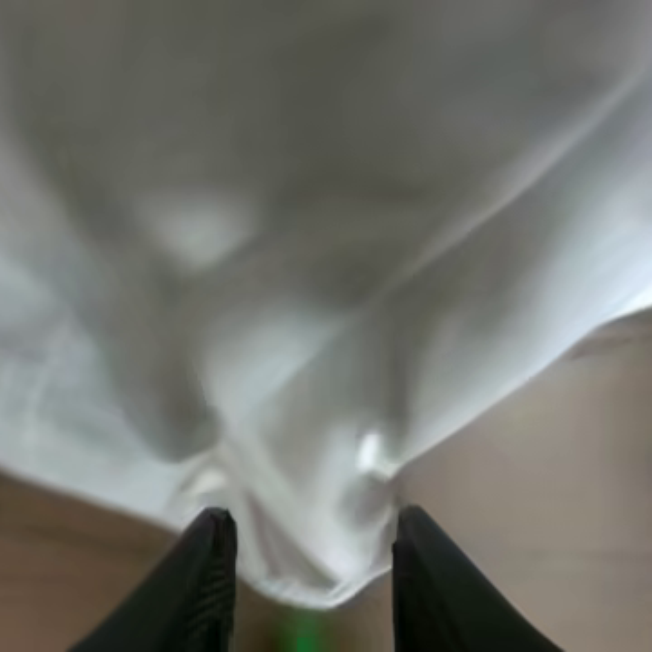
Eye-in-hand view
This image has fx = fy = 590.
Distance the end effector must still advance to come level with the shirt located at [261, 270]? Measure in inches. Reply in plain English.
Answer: The shirt located at [261, 270] lies ahead of the gripper tips, along the gripper axis, by 1.3 inches.
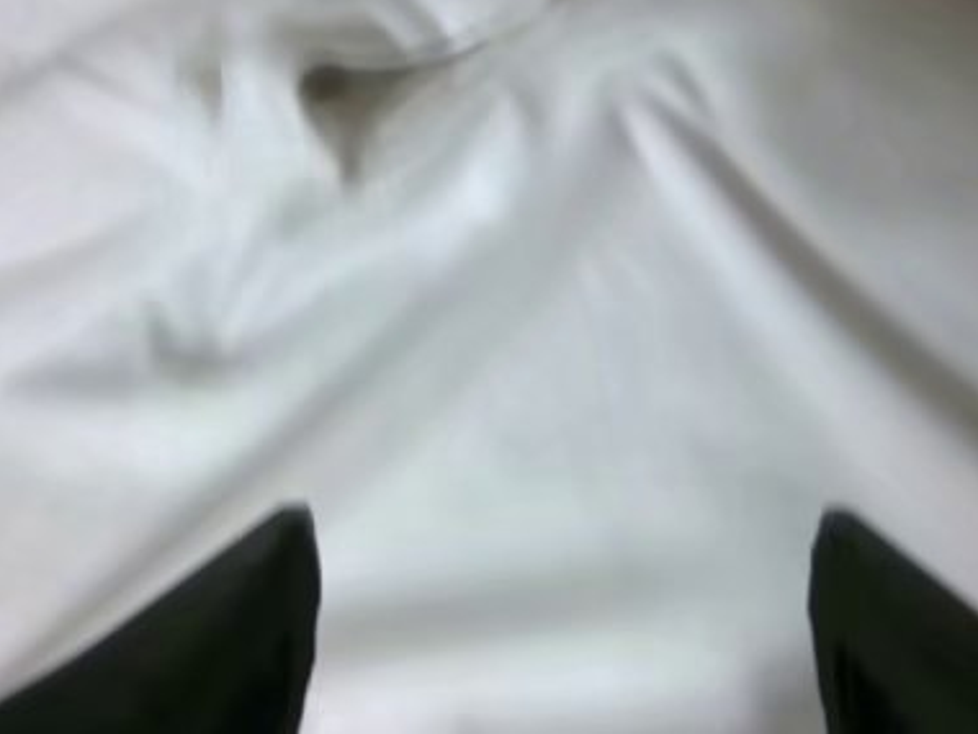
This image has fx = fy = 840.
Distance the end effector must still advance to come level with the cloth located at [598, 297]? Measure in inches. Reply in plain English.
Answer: The cloth located at [598, 297] lies ahead of the gripper tips, along the gripper axis, by 5.1 inches.
